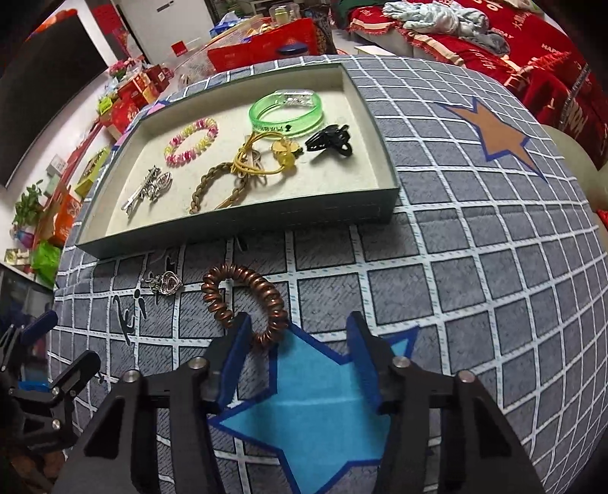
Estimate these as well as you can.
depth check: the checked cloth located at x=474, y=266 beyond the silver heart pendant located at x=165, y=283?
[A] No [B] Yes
A
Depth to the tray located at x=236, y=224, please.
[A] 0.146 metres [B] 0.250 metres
A
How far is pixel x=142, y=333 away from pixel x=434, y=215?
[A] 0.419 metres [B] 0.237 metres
B
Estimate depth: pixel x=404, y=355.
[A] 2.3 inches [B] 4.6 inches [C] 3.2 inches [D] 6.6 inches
B
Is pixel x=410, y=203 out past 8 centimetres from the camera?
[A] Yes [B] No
A
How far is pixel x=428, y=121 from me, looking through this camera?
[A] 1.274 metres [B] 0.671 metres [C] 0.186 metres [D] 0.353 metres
C
